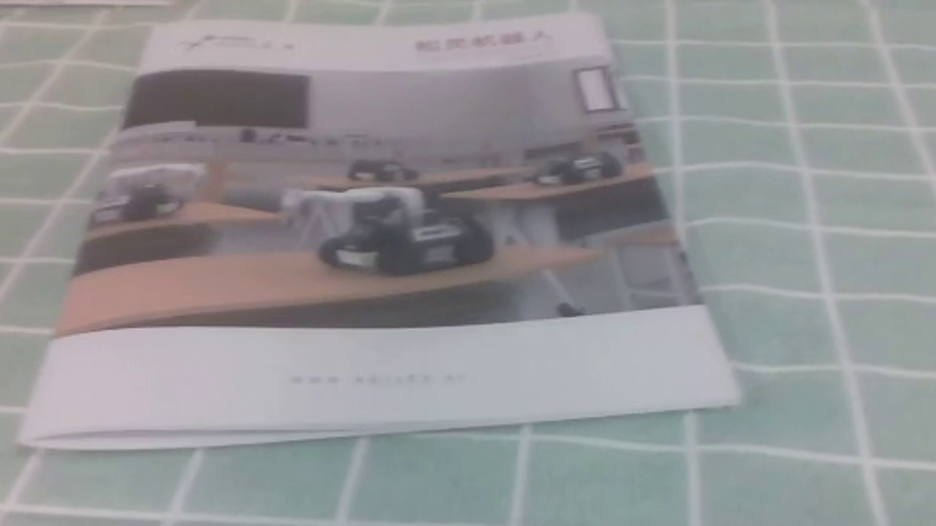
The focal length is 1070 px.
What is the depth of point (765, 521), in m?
0.289
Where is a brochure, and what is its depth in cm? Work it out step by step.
Position in the image: (362, 230)
Opposite edges: (84, 239), (666, 211)
Apparent span = sqrt((666 - 84)**2 + (239 - 211)**2) = 583 px
True span ~ 21.3 cm
Depth = focal length * true span / apparent span = 1070 * 21.3 / 583 = 39.1 cm
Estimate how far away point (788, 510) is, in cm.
29.1
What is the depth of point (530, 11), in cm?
54.5
